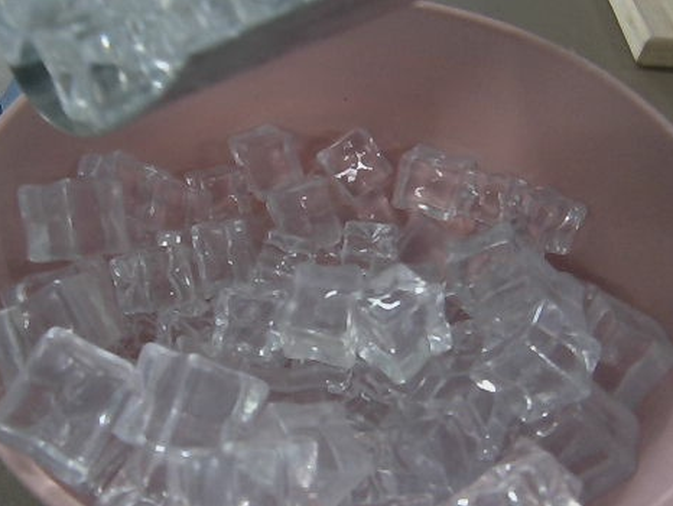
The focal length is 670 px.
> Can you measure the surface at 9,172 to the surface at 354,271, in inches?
4.0
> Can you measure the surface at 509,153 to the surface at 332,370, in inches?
4.3
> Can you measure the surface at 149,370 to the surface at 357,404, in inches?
2.5
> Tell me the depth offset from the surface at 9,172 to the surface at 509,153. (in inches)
2.4
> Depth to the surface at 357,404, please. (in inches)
7.3
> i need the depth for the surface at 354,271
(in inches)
8.1
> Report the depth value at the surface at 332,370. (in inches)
7.6
